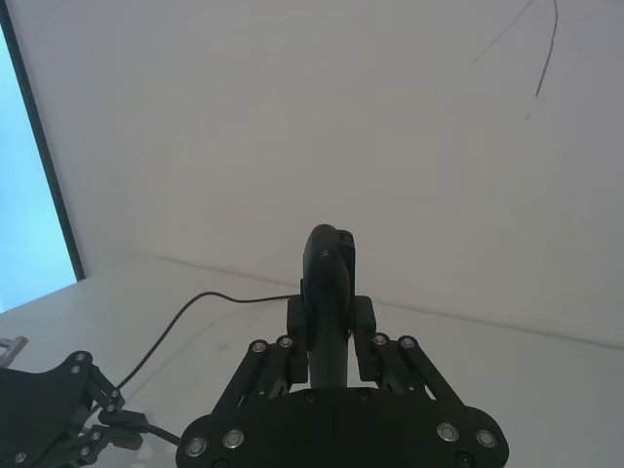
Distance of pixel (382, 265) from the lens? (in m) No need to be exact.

0.61 metres

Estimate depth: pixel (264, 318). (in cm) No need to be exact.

60 centimetres

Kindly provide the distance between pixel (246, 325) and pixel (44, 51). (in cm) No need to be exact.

76 centimetres

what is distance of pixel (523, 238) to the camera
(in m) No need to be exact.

0.50 metres

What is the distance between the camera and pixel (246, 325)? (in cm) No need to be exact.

59 centimetres

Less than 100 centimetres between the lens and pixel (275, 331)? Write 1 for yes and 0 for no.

1

